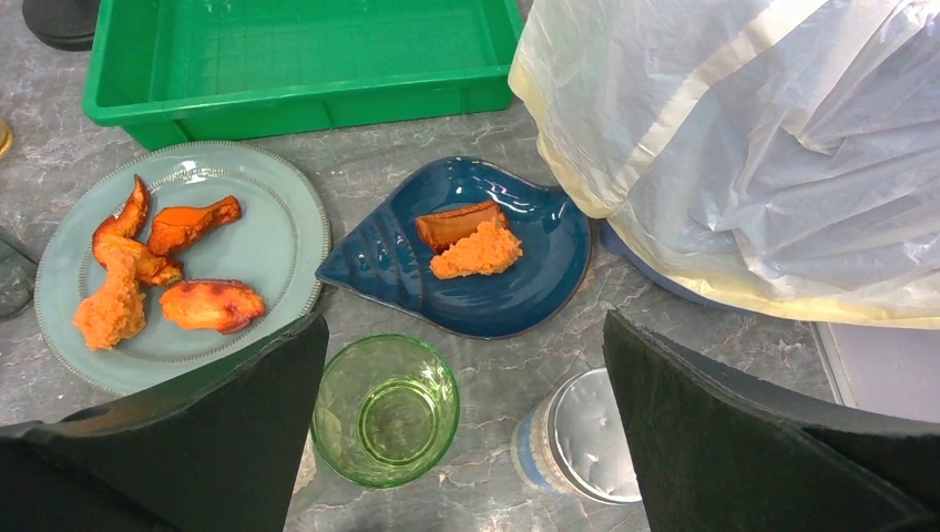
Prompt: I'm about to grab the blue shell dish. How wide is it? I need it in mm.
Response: 170 millimeters.

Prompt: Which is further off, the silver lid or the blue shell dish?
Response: The blue shell dish.

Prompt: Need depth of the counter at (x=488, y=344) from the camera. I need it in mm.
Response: 375 millimeters.

